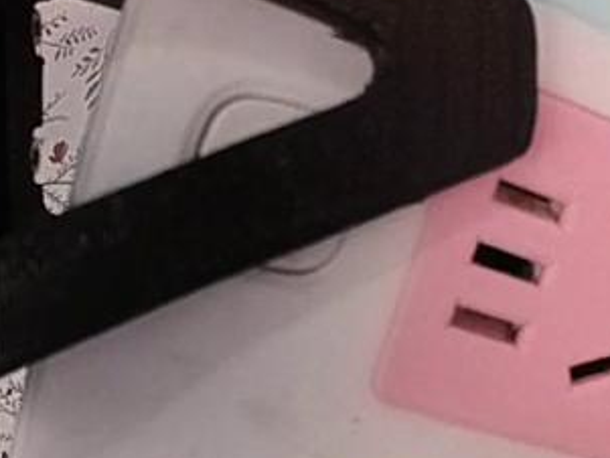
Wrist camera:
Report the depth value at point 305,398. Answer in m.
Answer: 0.064 m.
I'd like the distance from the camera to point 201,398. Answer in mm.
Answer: 63 mm.
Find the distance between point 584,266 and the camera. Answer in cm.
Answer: 6.5 cm.
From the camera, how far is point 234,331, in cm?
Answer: 6.3 cm.
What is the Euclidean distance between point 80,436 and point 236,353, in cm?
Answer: 1.8 cm.
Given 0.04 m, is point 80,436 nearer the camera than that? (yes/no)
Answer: No.
